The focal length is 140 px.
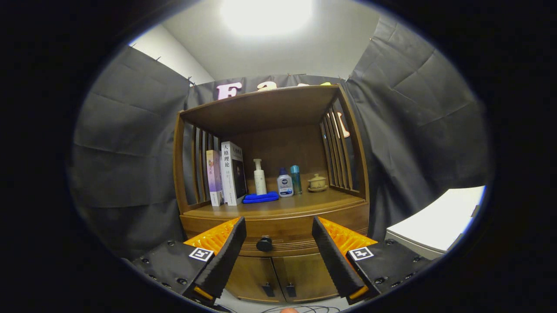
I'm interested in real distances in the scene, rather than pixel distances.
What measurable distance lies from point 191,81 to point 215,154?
1.962 meters

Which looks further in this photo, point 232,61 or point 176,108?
point 232,61

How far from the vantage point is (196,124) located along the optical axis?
50.8 centimetres

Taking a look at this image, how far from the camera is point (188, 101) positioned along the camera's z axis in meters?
1.206

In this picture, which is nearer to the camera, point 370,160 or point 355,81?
point 370,160

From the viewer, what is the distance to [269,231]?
1.032 ft

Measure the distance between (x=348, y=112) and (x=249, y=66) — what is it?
3047 mm

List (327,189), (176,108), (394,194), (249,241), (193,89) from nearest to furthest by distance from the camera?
(249,241) → (327,189) → (394,194) → (176,108) → (193,89)

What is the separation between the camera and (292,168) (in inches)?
23.54

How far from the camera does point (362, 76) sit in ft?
3.825

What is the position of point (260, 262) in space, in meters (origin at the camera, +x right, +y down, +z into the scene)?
(-0.061, 0.319, 0.295)

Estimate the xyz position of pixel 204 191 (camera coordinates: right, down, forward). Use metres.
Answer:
(-0.313, 0.136, 0.507)

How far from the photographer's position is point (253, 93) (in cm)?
39.4

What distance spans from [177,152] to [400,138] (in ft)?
4.323

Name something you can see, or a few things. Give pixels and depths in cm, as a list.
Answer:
- wooden cabinet [273, 261]: 29.7 cm
- countertop [304, 202]: 43.9 cm
- dark round knob [263, 243]: 27.0 cm

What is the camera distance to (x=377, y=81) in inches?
36.87

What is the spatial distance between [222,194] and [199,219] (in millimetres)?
194

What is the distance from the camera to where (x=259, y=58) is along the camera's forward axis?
2112 millimetres
